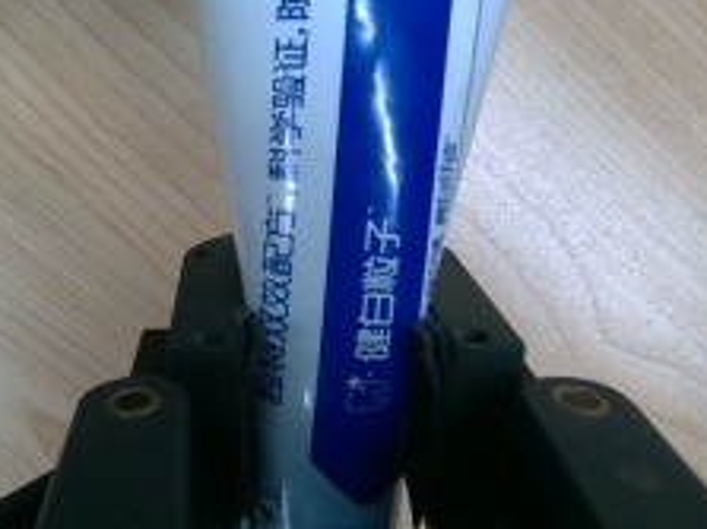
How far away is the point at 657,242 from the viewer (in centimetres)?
19.5

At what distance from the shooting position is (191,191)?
0.184 m

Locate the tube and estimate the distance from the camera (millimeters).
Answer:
(343, 264), 79 millimeters

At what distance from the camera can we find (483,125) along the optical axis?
190 millimetres

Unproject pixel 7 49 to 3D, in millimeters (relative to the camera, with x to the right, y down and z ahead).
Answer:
(-95, -60, 178)

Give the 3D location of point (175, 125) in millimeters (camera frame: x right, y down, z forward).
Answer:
(-49, -38, 183)

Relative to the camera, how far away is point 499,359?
3.08 inches

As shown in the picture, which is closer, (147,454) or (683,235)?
(147,454)

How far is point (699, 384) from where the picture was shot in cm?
19.9

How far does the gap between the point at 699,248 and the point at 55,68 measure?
0.180m

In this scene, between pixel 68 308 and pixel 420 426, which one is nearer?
pixel 420 426

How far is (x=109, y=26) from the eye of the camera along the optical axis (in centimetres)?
18.0

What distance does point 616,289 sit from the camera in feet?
0.642

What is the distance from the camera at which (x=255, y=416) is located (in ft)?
0.276

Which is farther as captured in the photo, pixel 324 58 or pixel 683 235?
pixel 683 235

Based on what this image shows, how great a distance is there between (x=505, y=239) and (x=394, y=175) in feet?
0.396

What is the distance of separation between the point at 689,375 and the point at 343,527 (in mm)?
144

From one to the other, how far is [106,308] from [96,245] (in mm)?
18
